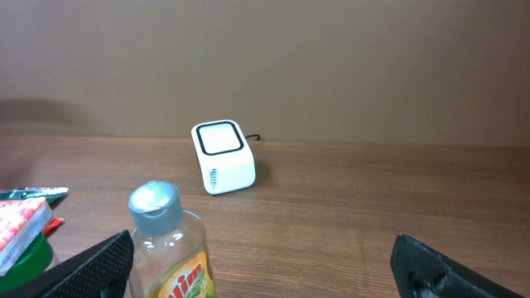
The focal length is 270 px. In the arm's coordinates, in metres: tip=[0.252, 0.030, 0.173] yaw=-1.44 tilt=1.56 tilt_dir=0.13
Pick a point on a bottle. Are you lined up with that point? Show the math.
Bottle: at (171, 270)
Spot straight below the gripper: below the picture
Offset right in the picture ≈ -0.063 m
Offset up in the picture ≈ 0.057 m
Picture right, in the arm's axes = (cos(yaw), sin(yaw)) = (cos(-1.44), sin(-1.44)) = (0.130, -0.991)
Picture up, in the arm's axes = (-sin(yaw), cos(yaw)) = (0.991, 0.130)
Move = offset right × picture right + offset up × picture up = -0.063 × (0.130, -0.991) + 0.057 × (0.991, 0.130) = (0.048, 0.070) m
New position = tip + move = (0.252, 0.030) + (0.048, 0.070) = (0.300, 0.100) m
Length of the move = √(0.048² + 0.070²) = 0.085 m
Lined up (within 0.02 m)? 0.085 ≥ 0.02, so no
